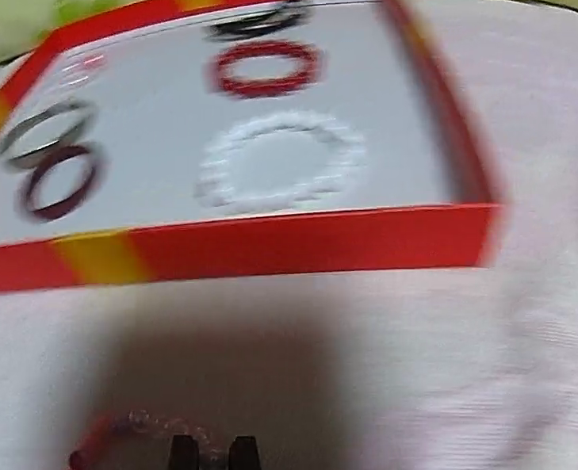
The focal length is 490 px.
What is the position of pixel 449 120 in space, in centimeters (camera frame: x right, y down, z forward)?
(7.1, -5.2, 20.4)

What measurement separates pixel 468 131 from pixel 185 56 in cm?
19.8

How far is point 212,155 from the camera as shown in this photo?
216mm

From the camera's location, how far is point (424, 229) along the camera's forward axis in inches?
6.01

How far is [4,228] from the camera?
0.693 feet

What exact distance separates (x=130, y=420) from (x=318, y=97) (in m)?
0.179

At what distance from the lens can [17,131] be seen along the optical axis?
276 mm

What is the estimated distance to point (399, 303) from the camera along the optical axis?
15.8cm

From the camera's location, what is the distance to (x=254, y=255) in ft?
0.536

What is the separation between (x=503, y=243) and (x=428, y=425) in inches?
3.12

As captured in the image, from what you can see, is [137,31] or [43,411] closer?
[43,411]

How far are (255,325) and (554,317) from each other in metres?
0.103

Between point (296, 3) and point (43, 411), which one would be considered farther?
point (296, 3)

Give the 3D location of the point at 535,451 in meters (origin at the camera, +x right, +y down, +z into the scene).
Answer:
(0.073, 0.057, 0.117)

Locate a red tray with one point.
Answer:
(279,247)

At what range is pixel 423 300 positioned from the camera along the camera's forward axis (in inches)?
6.22

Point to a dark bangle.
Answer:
(61, 184)

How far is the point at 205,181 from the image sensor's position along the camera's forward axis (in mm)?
207
